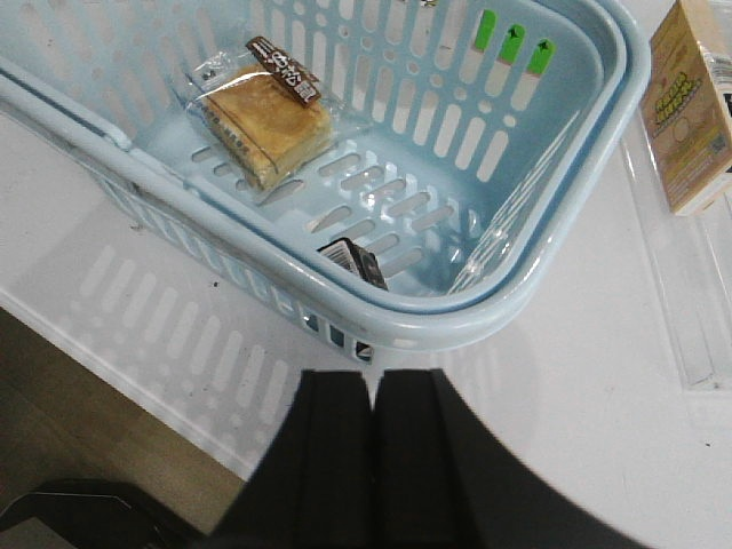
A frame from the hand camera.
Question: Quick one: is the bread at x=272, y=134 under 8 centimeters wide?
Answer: Yes

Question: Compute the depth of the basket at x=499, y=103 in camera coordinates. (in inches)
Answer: 14.6 inches

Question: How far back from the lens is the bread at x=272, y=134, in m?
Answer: 0.408 meters

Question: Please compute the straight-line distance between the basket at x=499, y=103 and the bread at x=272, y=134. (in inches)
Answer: 6.3 inches

